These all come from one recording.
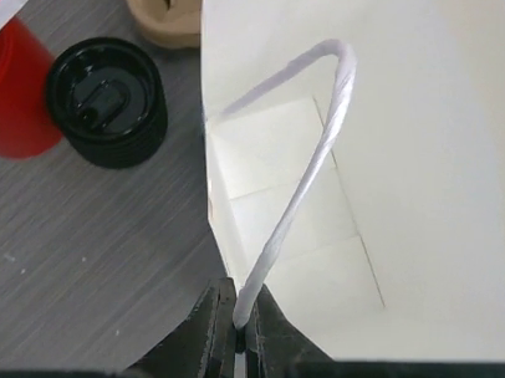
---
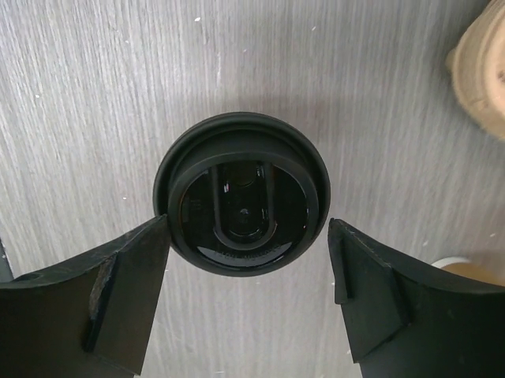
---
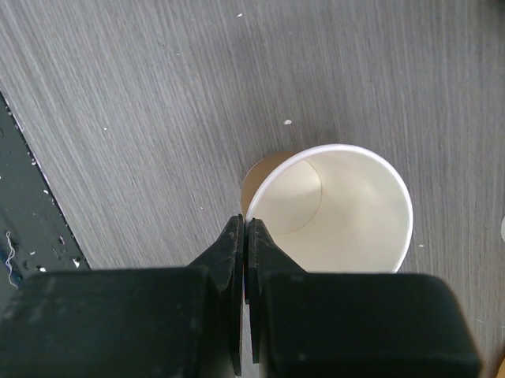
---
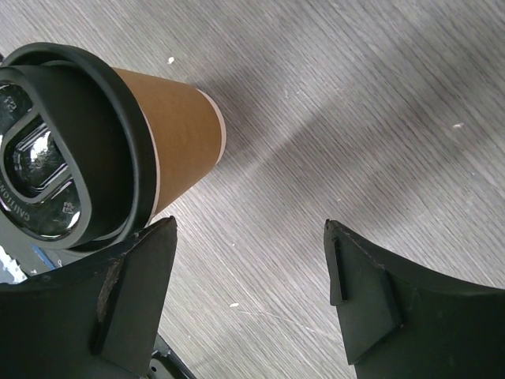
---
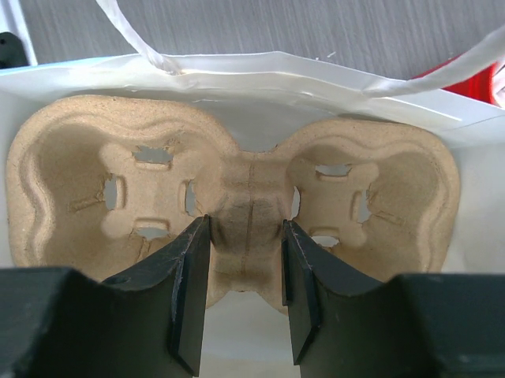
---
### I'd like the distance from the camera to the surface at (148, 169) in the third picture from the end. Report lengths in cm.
23.9

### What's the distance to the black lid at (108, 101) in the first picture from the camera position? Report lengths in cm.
39.7

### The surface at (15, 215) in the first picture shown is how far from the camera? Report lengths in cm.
44.0

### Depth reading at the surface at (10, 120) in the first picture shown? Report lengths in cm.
36.6

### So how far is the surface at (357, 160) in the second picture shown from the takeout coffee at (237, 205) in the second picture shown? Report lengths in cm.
13.9

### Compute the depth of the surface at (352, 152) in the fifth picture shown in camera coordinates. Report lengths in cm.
14.4

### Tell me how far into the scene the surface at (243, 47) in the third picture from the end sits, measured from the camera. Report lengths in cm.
21.5

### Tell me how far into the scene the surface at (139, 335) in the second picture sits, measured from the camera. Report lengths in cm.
11.1

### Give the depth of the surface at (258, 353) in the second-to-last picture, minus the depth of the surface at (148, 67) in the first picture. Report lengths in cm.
-13.6

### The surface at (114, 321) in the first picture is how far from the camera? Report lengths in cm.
43.2

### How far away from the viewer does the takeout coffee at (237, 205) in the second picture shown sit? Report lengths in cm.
14.7

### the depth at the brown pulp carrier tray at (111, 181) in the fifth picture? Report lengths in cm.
17.4

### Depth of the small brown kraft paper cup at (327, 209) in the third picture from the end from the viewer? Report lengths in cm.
22.3

